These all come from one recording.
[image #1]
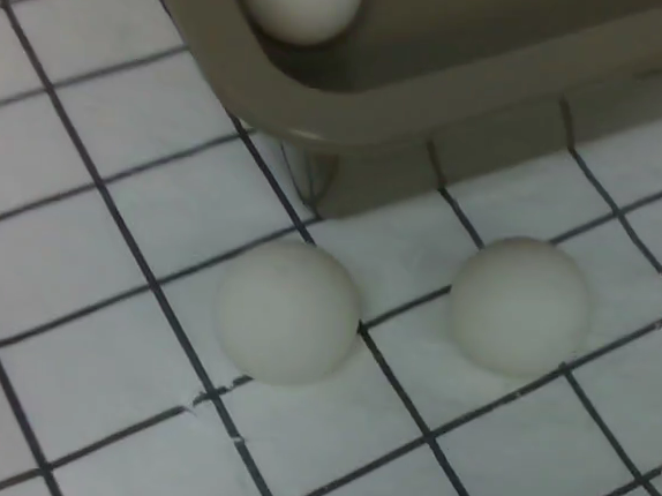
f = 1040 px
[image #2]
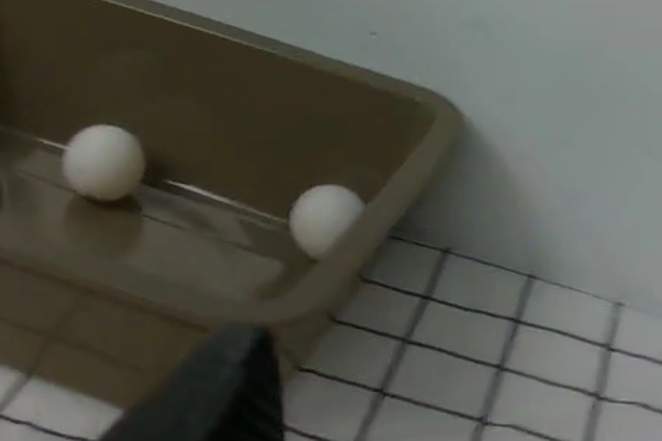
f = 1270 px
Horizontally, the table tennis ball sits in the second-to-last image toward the right.
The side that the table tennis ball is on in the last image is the left.
